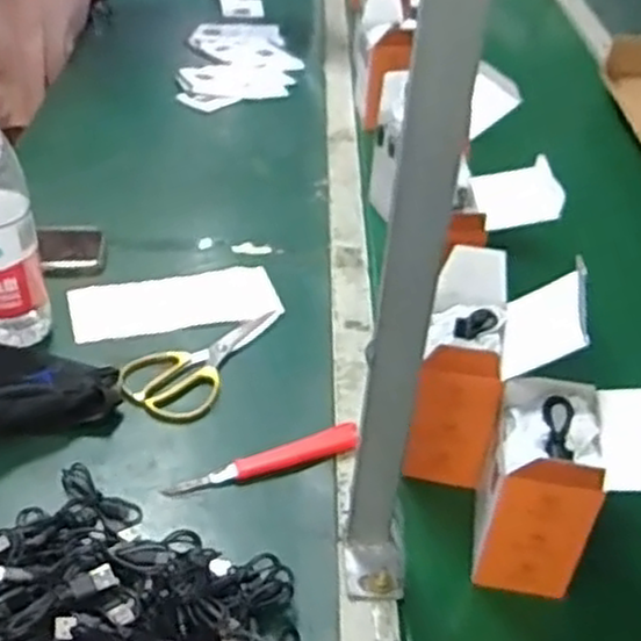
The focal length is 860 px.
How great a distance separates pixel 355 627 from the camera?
1.812 ft

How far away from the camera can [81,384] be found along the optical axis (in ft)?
2.263

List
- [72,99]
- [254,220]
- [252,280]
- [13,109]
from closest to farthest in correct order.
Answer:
1. [252,280]
2. [254,220]
3. [72,99]
4. [13,109]

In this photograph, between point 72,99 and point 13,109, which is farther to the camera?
point 13,109

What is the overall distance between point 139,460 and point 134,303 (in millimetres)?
217

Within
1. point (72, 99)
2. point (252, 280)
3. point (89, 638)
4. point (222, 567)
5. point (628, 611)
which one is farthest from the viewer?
point (72, 99)

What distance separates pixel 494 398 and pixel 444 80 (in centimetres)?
25.6

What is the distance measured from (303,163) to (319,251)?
210mm

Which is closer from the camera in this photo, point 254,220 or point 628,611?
point 628,611

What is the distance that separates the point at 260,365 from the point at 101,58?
0.743 meters

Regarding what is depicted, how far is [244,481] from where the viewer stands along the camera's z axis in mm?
653

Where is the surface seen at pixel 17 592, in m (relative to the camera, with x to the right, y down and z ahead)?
(-0.182, 0.163, 0.491)

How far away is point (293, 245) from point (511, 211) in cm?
25.3

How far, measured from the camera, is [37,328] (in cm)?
77.4

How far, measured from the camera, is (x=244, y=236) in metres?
0.959

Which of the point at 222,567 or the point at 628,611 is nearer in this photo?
the point at 222,567

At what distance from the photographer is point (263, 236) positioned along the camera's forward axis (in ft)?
3.181

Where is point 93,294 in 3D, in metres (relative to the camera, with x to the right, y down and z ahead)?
(-0.225, -0.024, 0.845)

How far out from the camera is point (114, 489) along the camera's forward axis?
0.637 metres

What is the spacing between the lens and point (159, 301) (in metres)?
0.844

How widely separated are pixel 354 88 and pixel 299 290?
18.72 inches

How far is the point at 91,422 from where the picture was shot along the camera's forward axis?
0.693m

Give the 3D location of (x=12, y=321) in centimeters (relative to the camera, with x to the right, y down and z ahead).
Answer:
(-27.9, 0.2, 76.6)
